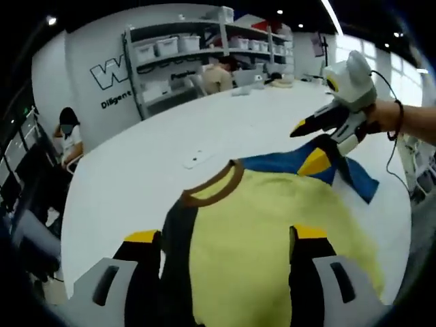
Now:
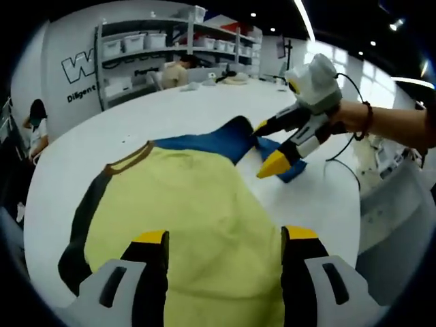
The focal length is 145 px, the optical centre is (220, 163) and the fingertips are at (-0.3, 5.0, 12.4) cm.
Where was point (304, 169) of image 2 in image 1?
[378, 187]
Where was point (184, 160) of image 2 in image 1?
[286, 186]
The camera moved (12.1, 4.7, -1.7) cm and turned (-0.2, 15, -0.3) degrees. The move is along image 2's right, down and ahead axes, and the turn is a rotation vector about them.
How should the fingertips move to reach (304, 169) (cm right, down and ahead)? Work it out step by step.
In image 1: (378, 187)
Lens distortion: too large to triangulate
Depth by eye ≈ 27.8 cm
Right of the camera ≈ 18.2 cm
Down from the camera ≈ 1.3 cm
Offset = (right, down, depth) - fingertips = (18.2, 1.3, 27.8) - (-0.3, 5.0, 12.4) = (18.5, -3.7, 15.4) cm
Between the fingers? no
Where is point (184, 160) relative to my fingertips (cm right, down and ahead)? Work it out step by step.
In image 1: (286, 186)
Lens distortion: too large to triangulate
Depth by eye ≈ 27.9 cm
Right of the camera ≈ -7.2 cm
Down from the camera ≈ -0.6 cm
Offset = (right, down, depth) - fingertips = (-7.2, -0.6, 27.9) - (-0.3, 5.0, 12.4) = (-6.9, -5.6, 15.5) cm
Between the fingers? no
